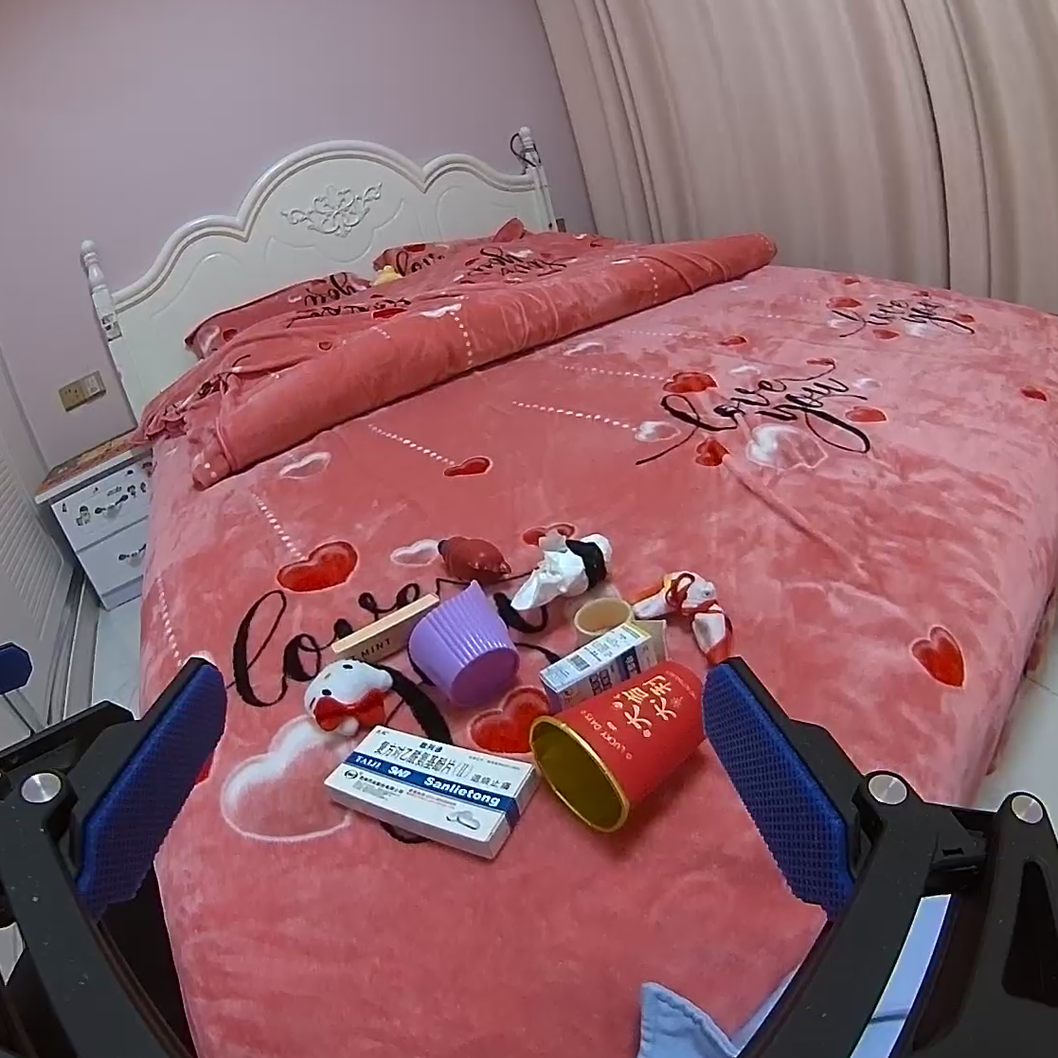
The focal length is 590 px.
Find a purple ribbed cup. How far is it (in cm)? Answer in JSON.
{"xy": [465, 651], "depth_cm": 35.7}
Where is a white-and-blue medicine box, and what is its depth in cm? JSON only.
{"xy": [432, 790], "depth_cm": 29.1}
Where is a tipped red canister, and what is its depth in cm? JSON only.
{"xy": [617, 745], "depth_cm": 24.6}
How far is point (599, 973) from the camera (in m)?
0.195
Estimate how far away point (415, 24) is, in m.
1.826
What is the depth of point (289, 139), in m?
1.810
